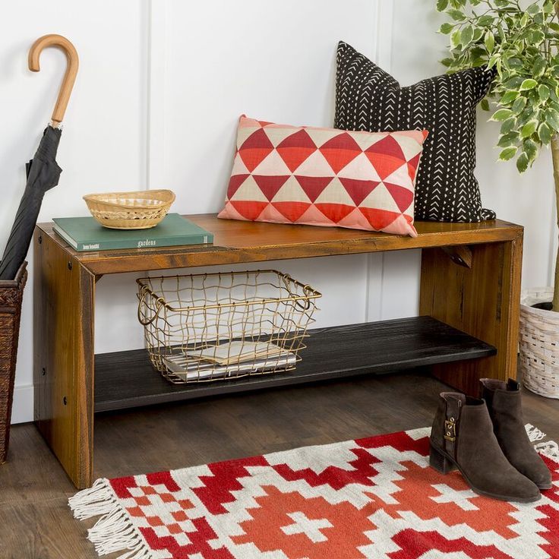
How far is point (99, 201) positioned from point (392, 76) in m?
1.12

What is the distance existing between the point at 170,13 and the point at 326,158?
60 centimetres

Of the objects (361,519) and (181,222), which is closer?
(361,519)

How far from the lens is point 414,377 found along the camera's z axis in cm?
282

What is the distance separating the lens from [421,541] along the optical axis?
1.78 m

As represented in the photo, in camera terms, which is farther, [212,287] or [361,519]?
[212,287]

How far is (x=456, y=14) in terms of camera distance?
2.56 m

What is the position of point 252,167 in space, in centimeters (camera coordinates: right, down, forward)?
(-8, -32, 239)

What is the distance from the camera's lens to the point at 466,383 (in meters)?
2.71

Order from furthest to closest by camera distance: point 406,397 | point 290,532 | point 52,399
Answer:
point 406,397, point 52,399, point 290,532

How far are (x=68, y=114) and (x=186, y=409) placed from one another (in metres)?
0.91

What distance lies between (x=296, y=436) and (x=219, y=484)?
369 mm

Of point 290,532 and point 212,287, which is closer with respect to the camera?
point 290,532

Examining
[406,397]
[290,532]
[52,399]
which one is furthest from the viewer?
[406,397]

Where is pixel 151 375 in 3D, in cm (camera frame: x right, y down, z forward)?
(-34, 26, 226)

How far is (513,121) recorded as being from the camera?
7.93 feet

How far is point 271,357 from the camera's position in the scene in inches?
90.7

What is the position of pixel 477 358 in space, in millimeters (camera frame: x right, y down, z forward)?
(612, 243, 2605)

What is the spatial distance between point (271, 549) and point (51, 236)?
95 cm

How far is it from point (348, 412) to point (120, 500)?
82cm

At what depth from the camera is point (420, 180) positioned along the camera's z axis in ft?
8.17

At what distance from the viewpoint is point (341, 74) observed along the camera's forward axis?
8.34ft

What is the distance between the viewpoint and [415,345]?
2.56 metres
